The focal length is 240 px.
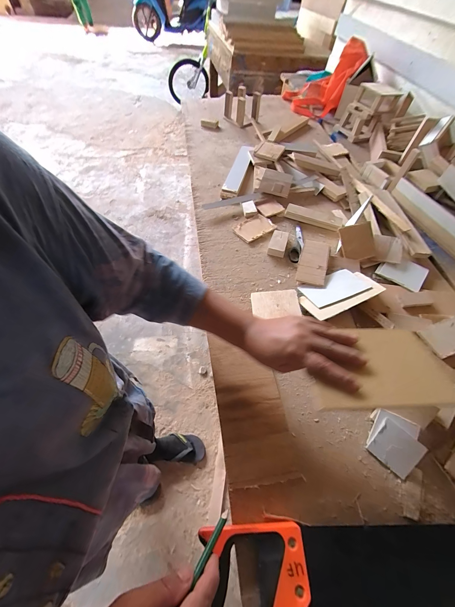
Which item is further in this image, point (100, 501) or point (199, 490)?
point (199, 490)

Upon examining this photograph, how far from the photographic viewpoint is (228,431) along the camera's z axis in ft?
1.18

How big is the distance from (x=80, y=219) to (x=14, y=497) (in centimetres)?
24.3

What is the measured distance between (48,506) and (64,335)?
6.08 inches

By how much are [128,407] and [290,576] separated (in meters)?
0.26

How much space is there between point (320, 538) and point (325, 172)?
2.659 ft

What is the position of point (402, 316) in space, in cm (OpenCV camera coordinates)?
(33.1, 2.5, 45.5)

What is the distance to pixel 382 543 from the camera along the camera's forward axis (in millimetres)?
291

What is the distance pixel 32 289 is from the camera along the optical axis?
194 millimetres

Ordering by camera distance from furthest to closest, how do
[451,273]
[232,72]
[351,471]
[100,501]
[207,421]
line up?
1. [232,72]
2. [207,421]
3. [451,273]
4. [351,471]
5. [100,501]

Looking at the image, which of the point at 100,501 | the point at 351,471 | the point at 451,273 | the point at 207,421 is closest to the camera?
the point at 100,501

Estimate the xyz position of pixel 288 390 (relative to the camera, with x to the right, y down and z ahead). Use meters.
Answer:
(0.100, 0.142, 0.396)

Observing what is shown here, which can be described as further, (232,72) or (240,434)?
(232,72)

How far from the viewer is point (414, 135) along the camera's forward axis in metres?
0.68

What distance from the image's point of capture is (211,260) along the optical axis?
54.8 cm

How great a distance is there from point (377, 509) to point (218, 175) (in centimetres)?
79.3

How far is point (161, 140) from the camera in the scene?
93.89 inches

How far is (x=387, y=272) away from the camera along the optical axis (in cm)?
51.5

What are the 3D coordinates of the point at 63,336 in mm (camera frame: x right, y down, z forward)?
(-152, 31, 224)

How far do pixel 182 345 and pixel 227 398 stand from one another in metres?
0.91

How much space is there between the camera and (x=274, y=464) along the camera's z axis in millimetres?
339

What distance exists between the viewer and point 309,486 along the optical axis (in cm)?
32.7

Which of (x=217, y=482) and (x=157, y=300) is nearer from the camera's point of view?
(x=157, y=300)
